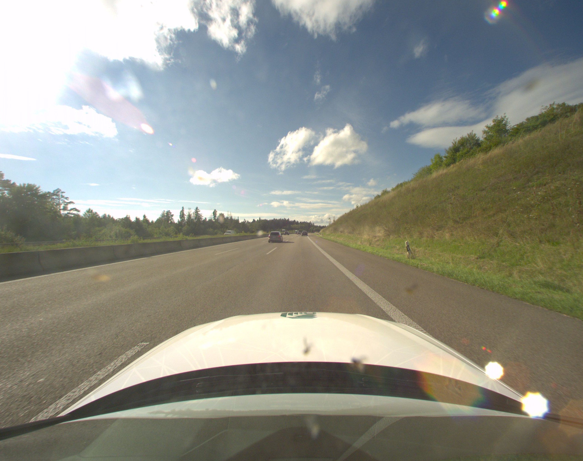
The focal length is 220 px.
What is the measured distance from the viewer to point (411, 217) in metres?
19.2

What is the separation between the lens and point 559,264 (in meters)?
6.62

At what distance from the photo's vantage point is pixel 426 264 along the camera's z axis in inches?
333

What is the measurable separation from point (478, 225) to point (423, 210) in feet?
31.7

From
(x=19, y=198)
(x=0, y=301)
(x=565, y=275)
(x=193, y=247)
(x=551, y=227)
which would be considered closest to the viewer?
(x=0, y=301)

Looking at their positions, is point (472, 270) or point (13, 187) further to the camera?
point (13, 187)

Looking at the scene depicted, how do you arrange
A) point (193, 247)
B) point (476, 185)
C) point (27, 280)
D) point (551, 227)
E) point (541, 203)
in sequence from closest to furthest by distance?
1. point (27, 280)
2. point (551, 227)
3. point (541, 203)
4. point (476, 185)
5. point (193, 247)

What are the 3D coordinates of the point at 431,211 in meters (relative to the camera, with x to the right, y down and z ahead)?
(11.40, -1.44, 18.34)

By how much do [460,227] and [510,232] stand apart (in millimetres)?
3330

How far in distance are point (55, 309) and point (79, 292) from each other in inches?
58.6

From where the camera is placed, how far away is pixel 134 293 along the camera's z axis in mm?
5507

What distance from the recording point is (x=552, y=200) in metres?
9.10

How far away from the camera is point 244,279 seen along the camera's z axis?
697 cm

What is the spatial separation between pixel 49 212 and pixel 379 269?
7381cm

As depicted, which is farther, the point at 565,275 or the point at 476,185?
the point at 476,185

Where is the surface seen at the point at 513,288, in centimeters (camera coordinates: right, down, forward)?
(498, 134, 499)

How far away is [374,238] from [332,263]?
15.6 meters

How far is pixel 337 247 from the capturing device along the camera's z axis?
19052mm

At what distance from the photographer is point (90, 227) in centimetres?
6500

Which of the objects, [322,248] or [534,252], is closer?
[534,252]

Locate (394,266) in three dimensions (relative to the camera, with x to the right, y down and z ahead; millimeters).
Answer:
(4091, 1541, 9038)

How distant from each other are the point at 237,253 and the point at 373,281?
11.1 metres

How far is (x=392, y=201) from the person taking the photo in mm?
37050
